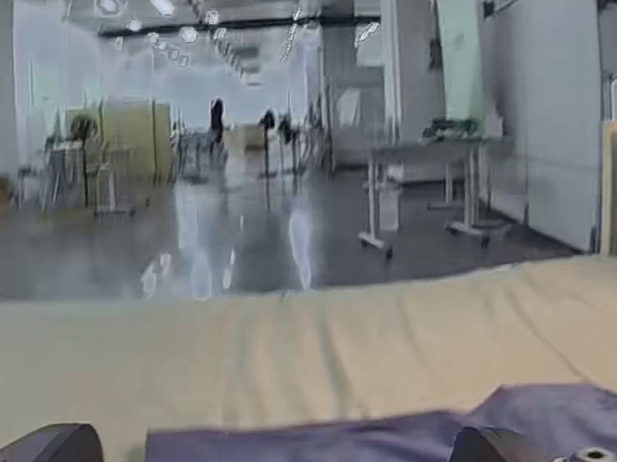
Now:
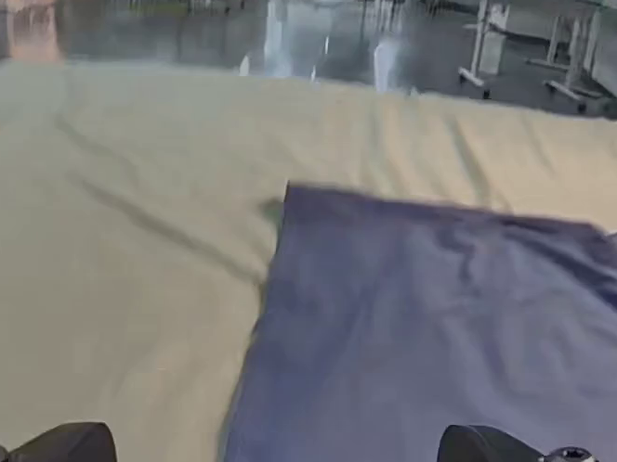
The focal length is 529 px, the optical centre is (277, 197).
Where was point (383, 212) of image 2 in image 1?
[237, 445]
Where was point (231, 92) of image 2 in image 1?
[115, 328]
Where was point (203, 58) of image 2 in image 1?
[111, 268]
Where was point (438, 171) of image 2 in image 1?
[301, 383]
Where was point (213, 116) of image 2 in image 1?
[93, 358]
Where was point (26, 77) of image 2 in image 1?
out of view
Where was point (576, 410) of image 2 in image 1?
out of view
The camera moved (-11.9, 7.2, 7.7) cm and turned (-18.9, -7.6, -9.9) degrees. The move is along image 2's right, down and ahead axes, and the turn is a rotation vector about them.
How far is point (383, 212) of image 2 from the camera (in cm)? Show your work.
Match in image 1: (237, 445)
Lens distortion: too large to triangulate
Depth ≈ 59.8 cm
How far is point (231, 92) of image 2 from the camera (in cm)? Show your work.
Match in image 1: (115, 328)
Lens distortion: too large to triangulate
Depth ≈ 105.0 cm
